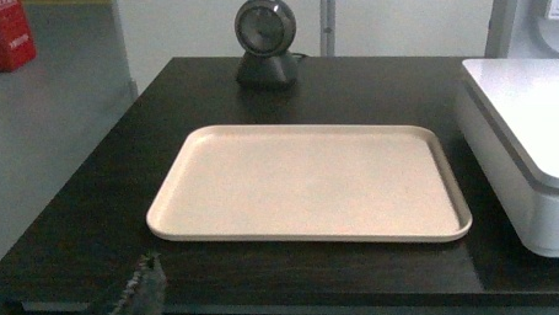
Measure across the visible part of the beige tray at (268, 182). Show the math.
Physical size: about 30.1 cm
Edges: (164, 182), (456, 184)
Size in pixels = sqrt((456 - 164)^2 + (184 - 182)^2) = 292 px
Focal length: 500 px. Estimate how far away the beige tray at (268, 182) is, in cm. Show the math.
Distance = focal length * physical size / size in pixels = 500 * 30.1 / 292 = 51.5 cm
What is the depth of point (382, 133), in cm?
61.5
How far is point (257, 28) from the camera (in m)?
0.735
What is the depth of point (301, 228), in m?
0.459
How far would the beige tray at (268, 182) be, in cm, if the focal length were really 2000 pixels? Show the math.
Distance = focal length * physical size / size in pixels = 2000 * 30.1 / 292 = 206.2 cm
